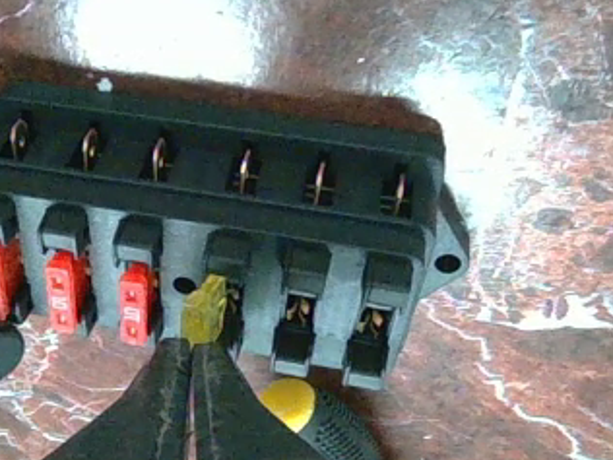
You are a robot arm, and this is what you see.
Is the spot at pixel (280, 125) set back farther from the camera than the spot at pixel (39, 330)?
No.
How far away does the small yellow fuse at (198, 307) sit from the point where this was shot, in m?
0.143 m.
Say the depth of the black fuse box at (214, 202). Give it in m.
0.144 m.
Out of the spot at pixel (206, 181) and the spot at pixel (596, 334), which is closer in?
The spot at pixel (206, 181).
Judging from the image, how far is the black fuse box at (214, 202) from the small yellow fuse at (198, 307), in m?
0.020 m.
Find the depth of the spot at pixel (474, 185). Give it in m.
0.162 m.
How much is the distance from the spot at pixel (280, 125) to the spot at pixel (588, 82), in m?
0.056 m.
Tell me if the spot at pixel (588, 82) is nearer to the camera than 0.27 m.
Yes.
